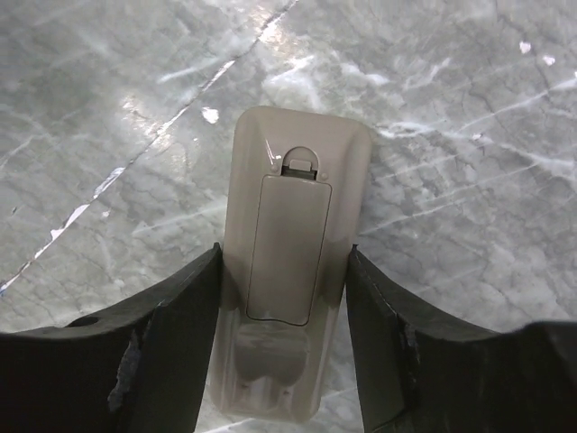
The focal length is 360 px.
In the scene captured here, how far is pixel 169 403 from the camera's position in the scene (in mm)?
88

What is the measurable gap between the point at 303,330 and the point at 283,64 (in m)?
0.101

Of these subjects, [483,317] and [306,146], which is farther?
[483,317]

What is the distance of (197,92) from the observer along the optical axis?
136mm

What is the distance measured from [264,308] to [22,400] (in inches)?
3.55

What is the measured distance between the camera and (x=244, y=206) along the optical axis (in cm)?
12.6

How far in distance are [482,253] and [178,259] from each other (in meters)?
0.131

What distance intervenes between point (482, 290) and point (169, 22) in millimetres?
169

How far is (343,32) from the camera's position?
131mm

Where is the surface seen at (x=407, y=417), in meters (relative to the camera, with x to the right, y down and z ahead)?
(0.023, 0.042, 0.072)

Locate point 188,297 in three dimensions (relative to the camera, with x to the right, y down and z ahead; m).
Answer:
(-0.031, 0.024, 0.104)

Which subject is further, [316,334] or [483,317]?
[483,317]

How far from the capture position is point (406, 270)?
154 mm

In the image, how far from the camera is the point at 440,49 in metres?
0.132

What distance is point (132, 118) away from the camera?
13.9cm

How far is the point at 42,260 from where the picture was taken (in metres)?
0.154
